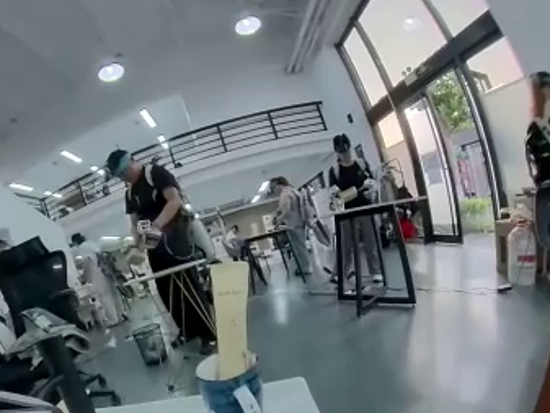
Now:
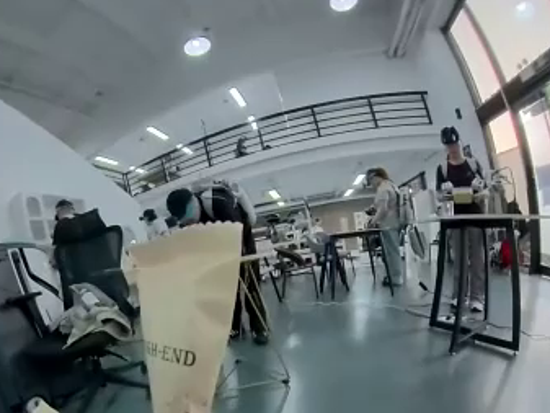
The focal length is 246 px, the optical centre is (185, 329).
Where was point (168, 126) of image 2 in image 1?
[81, 149]
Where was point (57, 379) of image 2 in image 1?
hidden
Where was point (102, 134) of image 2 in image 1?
[16, 161]
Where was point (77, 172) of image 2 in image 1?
[0, 201]
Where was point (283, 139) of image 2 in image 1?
[192, 156]
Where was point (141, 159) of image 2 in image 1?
[57, 183]
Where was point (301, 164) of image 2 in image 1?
[211, 178]
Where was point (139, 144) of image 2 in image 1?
[53, 168]
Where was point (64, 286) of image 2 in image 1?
[13, 314]
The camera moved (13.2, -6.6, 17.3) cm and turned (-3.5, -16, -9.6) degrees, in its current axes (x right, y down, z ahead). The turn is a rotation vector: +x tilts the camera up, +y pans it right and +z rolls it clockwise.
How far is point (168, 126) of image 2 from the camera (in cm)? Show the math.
In image 1: (81, 149)
Lens distortion: too large to triangulate
Depth ≈ 541.7 cm
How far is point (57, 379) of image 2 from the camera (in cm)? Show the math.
In image 1: hidden, so can't triangulate
Depth ≈ 146.7 cm
